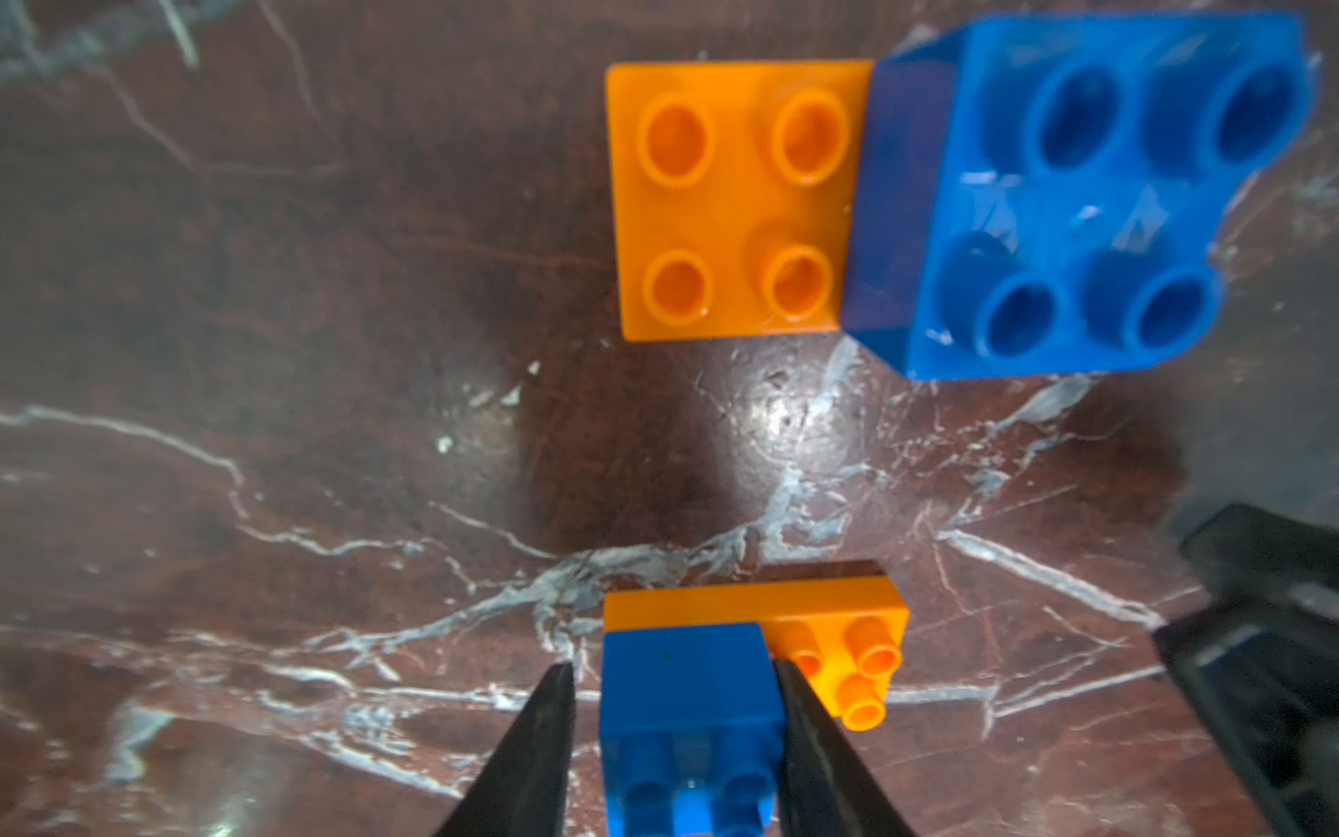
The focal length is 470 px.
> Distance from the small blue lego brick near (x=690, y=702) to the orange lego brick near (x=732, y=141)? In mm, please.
~81 mm
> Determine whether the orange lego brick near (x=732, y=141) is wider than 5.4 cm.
nope
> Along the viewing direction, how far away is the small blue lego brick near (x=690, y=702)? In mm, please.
~80 mm
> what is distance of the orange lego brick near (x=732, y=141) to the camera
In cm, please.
~5.8 cm
